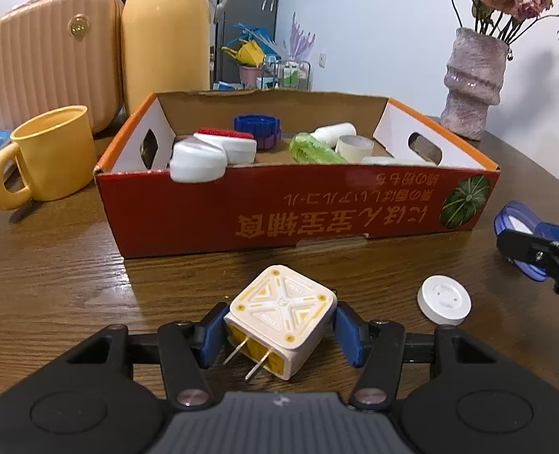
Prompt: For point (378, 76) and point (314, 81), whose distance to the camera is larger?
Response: point (314, 81)

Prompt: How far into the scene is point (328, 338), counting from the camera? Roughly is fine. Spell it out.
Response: sixteen centimetres

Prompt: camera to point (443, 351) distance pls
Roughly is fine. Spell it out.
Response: eight centimetres

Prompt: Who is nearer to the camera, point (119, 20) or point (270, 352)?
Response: point (270, 352)

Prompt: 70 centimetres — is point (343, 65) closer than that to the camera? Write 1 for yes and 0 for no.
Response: 0

